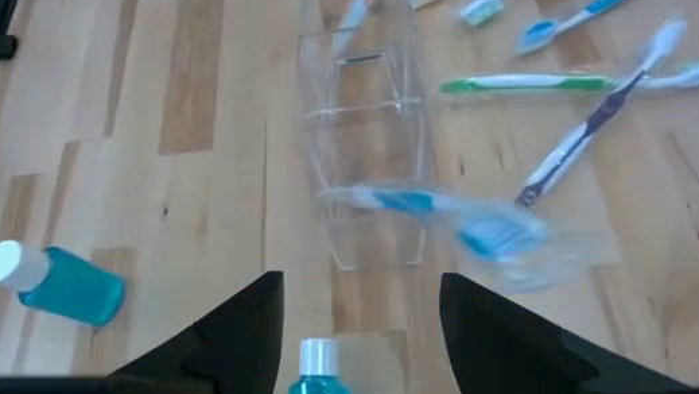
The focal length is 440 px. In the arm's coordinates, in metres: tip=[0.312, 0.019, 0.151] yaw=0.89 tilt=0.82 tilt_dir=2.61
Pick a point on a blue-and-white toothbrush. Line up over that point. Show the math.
Blue-and-white toothbrush: at (540, 33)
Spot straight below the gripper: (384, 365)
Error right in the image ≈ 0.126 m
Error up in the image ≈ 0.223 m
Image right, in the arm's axes = (cos(yaw), sin(yaw)) = (cos(0.89), sin(0.89)) = (0.629, 0.777)
Image up, in the arm's axes = (-sin(yaw), cos(yaw)) = (-0.777, 0.629)
Move = error right * image right + error up * image up = 0.126 * (0.629, 0.777) + 0.223 * (-0.777, 0.629) = (-0.094, 0.238) m
New position = tip + move = (0.312, 0.019) + (-0.094, 0.238) = (0.218, 0.257) m
Distance to move = sqrt((-0.094)^2 + 0.238^2) = 0.256 m
Lined up to begin with (within 0.02 m)? 0.256 >= 0.02, so no
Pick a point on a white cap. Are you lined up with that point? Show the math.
White cap: at (16, 265)
Spot straight below the gripper: (384, 365)
Error right in the image ≈ -0.177 m
Error up in the image ≈ 0.041 m
Image right, in the arm's axes = (cos(yaw), sin(yaw)) = (cos(0.89), sin(0.89)) = (0.629, 0.777)
Image up, in the arm's axes = (-sin(yaw), cos(yaw)) = (-0.777, 0.629)
Move = error right * image right + error up * image up = -0.177 * (0.629, 0.777) + 0.041 * (-0.777, 0.629) = (-0.143, -0.112) m
New position = tip + move = (0.312, 0.019) + (-0.143, -0.112) = (0.169, -0.093) m
Distance to move = sqrt((-0.143)^2 + (-0.112)^2) = 0.182 m
Lined up (within 0.02 m)? 0.182 >= 0.02, so no
